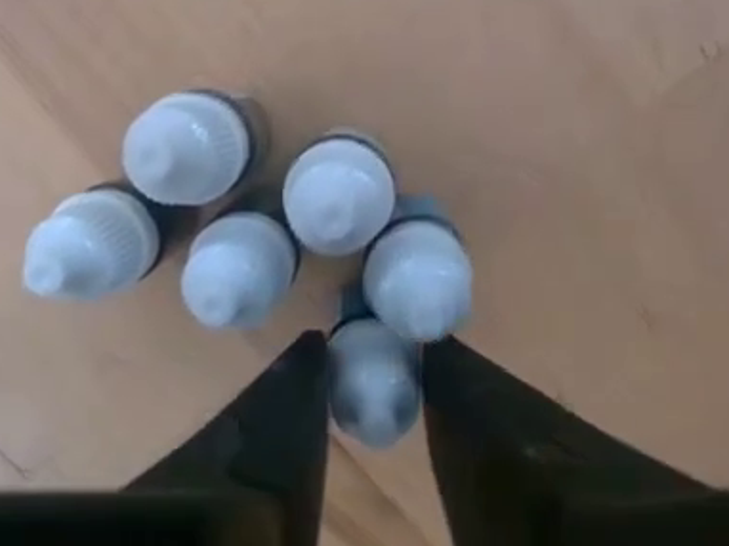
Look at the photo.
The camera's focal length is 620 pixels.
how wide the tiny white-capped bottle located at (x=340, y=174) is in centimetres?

1.9

